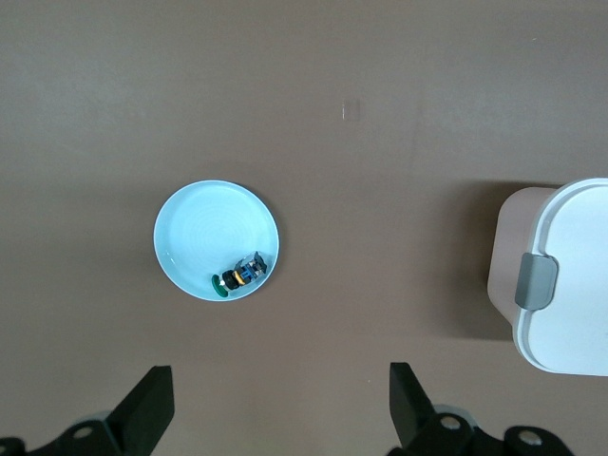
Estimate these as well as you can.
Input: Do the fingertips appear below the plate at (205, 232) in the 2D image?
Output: Yes.
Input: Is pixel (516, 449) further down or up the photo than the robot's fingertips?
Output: Pixel (516, 449) is further down in the photo.
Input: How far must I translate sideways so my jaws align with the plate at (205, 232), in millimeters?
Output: Close to 145 millimeters left.
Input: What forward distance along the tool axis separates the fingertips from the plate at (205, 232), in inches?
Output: The plate at (205, 232) is 15.8 inches ahead.
